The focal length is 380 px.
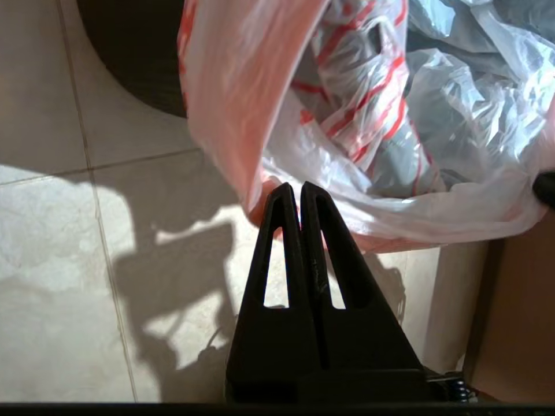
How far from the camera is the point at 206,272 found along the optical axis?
44.1cm

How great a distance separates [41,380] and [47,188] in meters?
0.182

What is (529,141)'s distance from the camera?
20.9 centimetres

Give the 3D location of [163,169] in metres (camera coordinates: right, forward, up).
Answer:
(-0.115, 0.372, 0.038)

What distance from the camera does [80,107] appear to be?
12.09 inches

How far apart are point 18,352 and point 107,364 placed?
8.8 cm

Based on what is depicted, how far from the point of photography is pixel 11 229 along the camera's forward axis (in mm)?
292

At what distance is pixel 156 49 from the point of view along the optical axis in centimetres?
33.4

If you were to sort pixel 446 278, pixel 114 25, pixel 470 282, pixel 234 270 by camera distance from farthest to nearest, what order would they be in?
pixel 470 282, pixel 446 278, pixel 234 270, pixel 114 25

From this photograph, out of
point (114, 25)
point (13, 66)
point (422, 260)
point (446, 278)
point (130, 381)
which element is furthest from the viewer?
point (446, 278)

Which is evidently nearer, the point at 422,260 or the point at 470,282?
the point at 422,260

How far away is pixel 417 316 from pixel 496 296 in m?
0.436

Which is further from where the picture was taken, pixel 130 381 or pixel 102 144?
pixel 130 381

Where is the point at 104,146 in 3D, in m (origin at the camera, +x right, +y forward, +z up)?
(-0.154, 0.327, 0.054)

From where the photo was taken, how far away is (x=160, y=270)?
397 millimetres

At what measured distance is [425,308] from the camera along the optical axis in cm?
95.8

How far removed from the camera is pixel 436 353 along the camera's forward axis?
110.5cm

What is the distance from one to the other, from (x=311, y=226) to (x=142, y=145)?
287 millimetres

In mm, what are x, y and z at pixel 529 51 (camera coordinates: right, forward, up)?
(146, 223, 91)

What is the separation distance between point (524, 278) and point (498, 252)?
0.325 ft

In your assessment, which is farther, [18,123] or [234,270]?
[234,270]

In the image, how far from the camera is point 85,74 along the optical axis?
0.304 metres

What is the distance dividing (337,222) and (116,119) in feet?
0.927
